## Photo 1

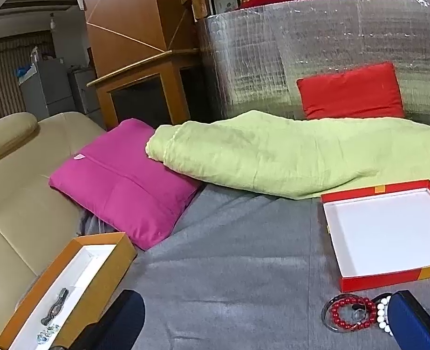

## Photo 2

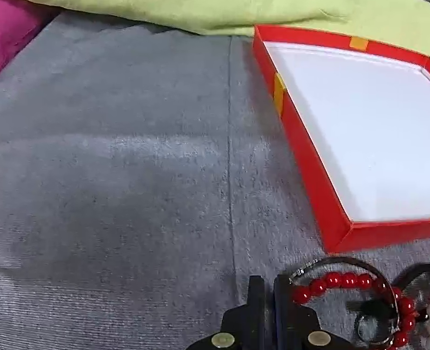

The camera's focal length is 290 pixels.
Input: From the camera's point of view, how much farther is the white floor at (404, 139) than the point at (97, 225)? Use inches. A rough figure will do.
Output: 2 inches
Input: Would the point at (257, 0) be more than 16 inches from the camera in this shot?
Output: no
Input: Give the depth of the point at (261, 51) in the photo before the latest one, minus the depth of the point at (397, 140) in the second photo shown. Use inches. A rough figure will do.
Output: 36 inches
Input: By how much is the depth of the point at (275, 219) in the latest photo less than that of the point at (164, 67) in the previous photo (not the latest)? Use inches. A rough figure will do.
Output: 36 inches
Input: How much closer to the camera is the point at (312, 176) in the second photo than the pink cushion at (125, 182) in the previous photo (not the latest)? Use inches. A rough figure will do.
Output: 21 inches
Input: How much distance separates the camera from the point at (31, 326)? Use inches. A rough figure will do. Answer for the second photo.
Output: 5 inches
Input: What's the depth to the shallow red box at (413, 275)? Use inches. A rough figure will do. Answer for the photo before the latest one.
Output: 13 inches
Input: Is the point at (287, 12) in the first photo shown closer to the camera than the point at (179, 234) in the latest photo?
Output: no
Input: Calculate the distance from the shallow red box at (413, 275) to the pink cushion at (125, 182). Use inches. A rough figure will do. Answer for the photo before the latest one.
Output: 26 inches
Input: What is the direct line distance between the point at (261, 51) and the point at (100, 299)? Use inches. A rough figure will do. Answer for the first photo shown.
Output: 42 inches
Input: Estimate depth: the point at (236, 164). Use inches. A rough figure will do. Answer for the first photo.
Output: 27 inches
